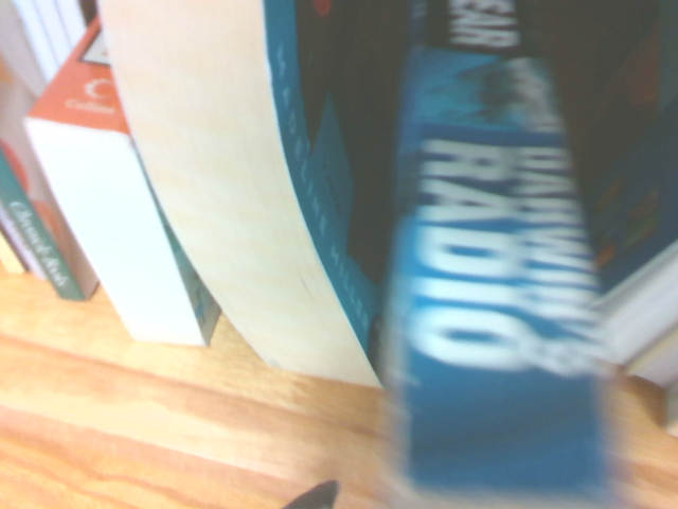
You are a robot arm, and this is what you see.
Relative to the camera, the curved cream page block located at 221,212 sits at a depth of 13.9 cm.
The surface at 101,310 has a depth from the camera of 18.9 cm.
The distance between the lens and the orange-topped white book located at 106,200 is 14.2 cm.
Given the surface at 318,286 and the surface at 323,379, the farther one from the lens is the surface at 323,379.
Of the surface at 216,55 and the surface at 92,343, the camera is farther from the surface at 92,343.
